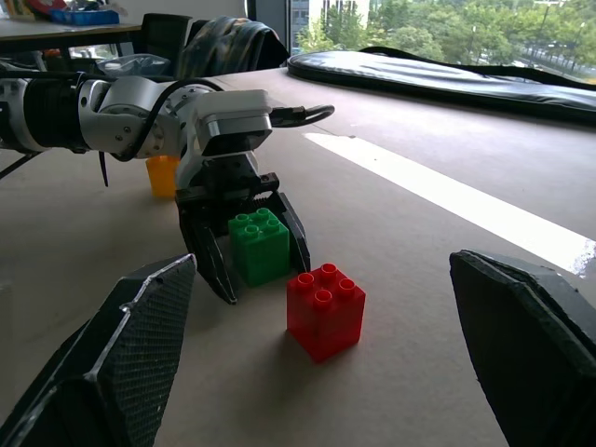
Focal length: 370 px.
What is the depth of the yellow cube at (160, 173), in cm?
36.1
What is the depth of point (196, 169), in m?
0.265
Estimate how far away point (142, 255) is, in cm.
27.4
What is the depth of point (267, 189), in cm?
27.7
